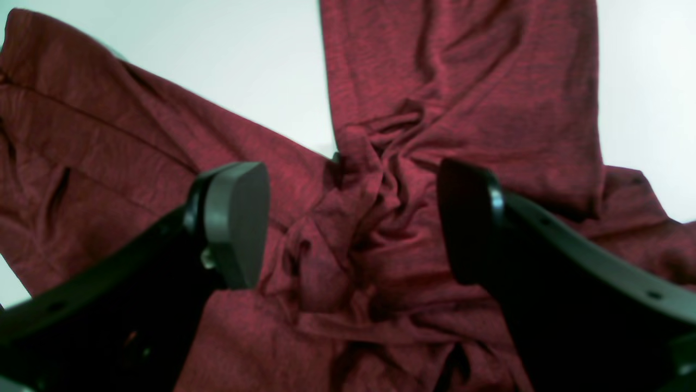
### Which one is closer up, point (x=79, y=233) or point (x=416, y=36)?
point (x=416, y=36)

### How far would I have to move to get from point (x=656, y=105) to point (x=79, y=233) in a straight line in inches? Leave out the unit.
15.8

### In this picture, how far from the camera is point (x=194, y=36) in inches? Leave out the unit.
8.7

### I want to know how far point (x=100, y=97) is from the camera. (in inches) Leave out the unit.
9.1

### How far is point (x=416, y=36) from point (x=221, y=159) in inches? Leave out the unit.
6.0

### Depth-wise, which is further back, point (x=656, y=105) or point (x=67, y=101)?
point (x=67, y=101)

### Depth reading at point (x=221, y=159) in inches? Leave out the unit.
8.2

